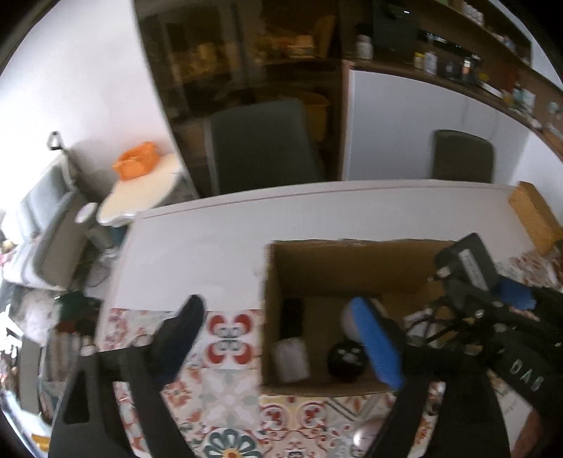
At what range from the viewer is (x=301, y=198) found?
491mm

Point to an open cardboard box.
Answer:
(355, 268)

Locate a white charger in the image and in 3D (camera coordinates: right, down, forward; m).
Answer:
[292, 359], at (0.016, 0.146, 0.234)

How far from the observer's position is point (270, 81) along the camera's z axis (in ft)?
2.610

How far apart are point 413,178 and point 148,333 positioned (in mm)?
1302

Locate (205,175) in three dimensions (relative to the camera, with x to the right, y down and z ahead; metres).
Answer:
(-0.427, -0.366, 1.161)

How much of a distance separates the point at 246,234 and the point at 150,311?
254 millimetres

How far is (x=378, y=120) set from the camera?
0.775 metres

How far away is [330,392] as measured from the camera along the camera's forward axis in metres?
0.137

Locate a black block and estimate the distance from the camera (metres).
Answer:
[292, 315], 0.297 metres

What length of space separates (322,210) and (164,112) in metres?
0.896

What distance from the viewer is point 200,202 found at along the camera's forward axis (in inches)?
20.64

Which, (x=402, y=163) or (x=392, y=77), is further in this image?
(x=402, y=163)

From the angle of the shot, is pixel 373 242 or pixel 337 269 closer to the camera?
pixel 373 242

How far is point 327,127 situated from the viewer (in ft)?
3.245

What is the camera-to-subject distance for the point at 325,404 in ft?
0.770

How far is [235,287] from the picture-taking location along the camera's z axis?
1.210ft

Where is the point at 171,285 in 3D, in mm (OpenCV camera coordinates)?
(-212, 90, 382)

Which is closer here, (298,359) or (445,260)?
(445,260)

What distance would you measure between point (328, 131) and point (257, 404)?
1.144 meters
